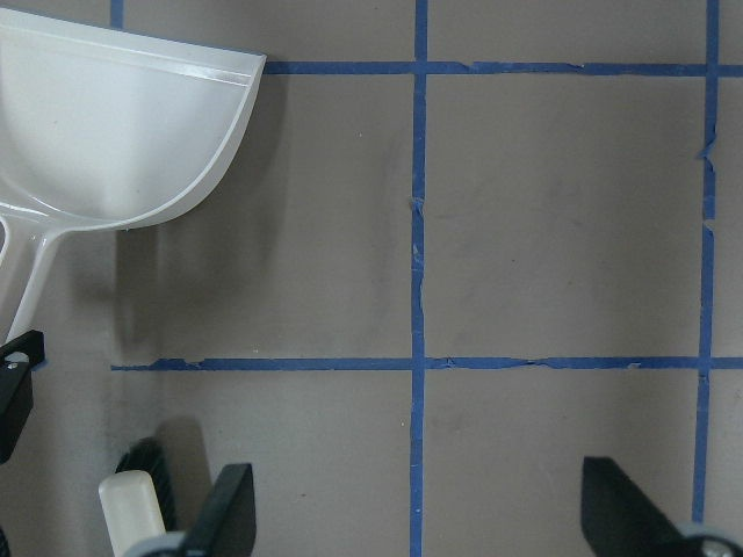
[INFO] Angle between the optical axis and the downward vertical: 3 degrees
